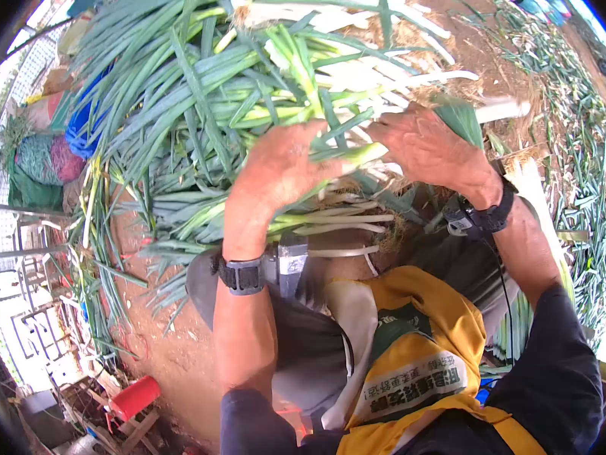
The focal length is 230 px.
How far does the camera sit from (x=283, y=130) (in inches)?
9.14

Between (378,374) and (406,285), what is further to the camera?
(406,285)

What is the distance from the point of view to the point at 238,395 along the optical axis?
8.22 inches

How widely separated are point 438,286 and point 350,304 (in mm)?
170

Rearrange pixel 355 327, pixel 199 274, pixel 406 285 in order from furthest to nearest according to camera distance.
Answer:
pixel 406 285 → pixel 355 327 → pixel 199 274

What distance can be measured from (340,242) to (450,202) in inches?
18.94

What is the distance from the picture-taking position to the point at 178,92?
1.356ft

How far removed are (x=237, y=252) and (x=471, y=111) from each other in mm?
332

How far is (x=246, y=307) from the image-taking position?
22.3cm

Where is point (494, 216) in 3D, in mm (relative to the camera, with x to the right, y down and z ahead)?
(217, -12, 199)

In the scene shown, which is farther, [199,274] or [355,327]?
[355,327]

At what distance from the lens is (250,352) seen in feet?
0.738

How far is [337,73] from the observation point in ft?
1.699

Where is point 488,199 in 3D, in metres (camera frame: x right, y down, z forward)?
(0.201, -0.031, 0.192)

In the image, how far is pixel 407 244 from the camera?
65.7 cm

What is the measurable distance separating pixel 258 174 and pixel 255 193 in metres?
0.020

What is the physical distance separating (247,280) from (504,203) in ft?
0.952

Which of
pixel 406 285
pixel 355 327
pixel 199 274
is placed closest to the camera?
pixel 199 274

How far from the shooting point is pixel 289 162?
0.682 ft

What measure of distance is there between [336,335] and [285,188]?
258 mm

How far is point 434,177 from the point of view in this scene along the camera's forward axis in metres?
0.223

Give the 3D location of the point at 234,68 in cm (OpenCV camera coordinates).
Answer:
(-15.1, -34.5, 40.4)
